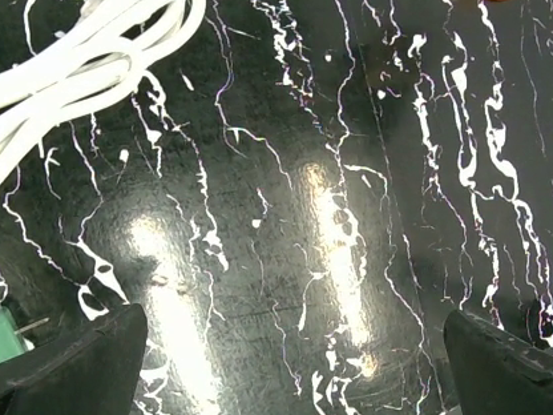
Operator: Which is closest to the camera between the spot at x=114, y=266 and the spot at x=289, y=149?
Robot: The spot at x=114, y=266.
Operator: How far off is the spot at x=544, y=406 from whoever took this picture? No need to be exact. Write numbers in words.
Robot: Nine centimetres.
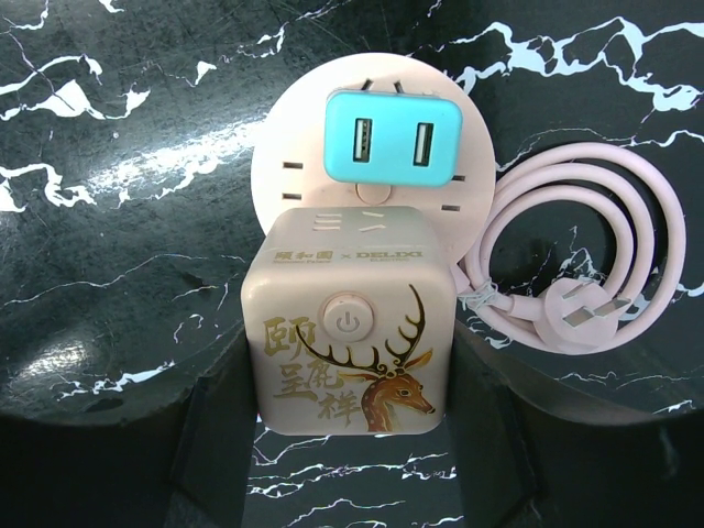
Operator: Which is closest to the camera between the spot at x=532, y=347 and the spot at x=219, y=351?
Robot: The spot at x=219, y=351.
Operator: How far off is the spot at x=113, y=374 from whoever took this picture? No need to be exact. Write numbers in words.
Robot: Twenty-four centimetres.
